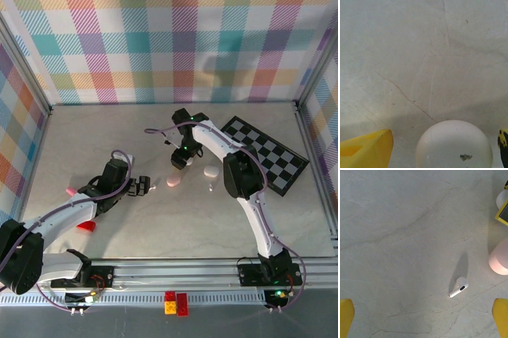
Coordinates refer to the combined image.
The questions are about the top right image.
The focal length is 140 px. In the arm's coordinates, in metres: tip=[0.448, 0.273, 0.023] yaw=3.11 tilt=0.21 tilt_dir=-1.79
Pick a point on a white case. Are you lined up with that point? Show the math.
White case: at (453, 143)
Going straight down, the gripper lands at: (445, 136)
Gap right in the picture: about 0.004 m
Gap up in the picture: about 0.007 m (measured parallel to the ground, though from here the point appears below the landing spot)
Picture right, in the arm's axes = (cos(yaw), sin(yaw)) = (cos(3.11), sin(3.11)) = (-1.000, 0.032)
Picture up, in the arm's axes = (-sin(yaw), cos(yaw)) = (-0.032, -1.000)
Move = gap right * picture right + gap up * picture up = 0.004 * (-1.000, 0.032) + 0.007 * (-0.032, -1.000) = (-0.004, -0.007) m
Goal = tip + move = (0.448, 0.273) + (-0.004, -0.007) = (0.444, 0.266) m
Distance to move = sqrt((-0.004)^2 + (-0.007)^2) = 0.008 m
Lined up (within 0.02 m)? 0.008 < 0.02, so yes
